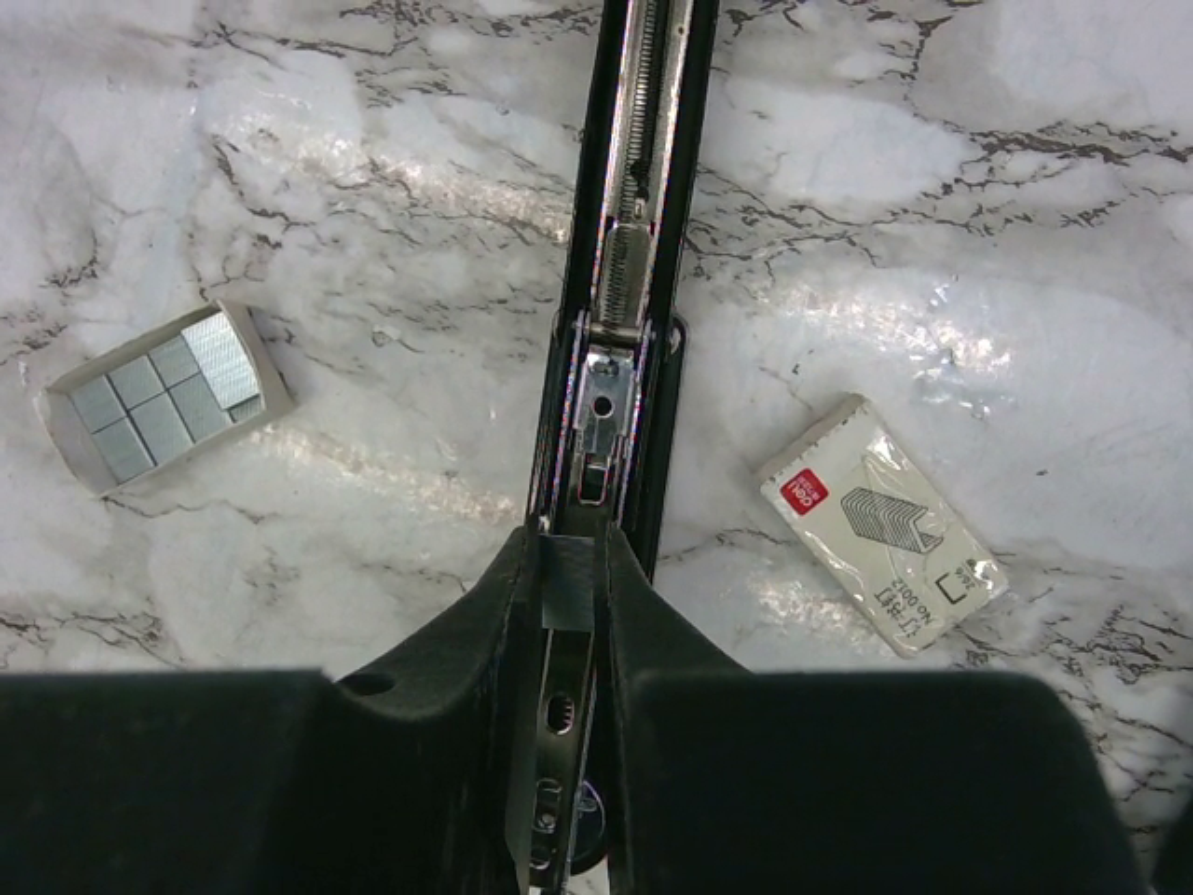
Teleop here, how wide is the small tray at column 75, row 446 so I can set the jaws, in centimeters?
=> 3.2 centimeters
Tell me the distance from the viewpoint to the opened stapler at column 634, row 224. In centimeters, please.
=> Close to 14.9 centimeters.
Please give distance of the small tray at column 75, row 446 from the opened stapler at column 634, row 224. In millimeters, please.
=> It's about 152 millimeters.
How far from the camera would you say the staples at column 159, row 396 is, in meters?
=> The camera is 0.185 meters from the staples at column 159, row 396.
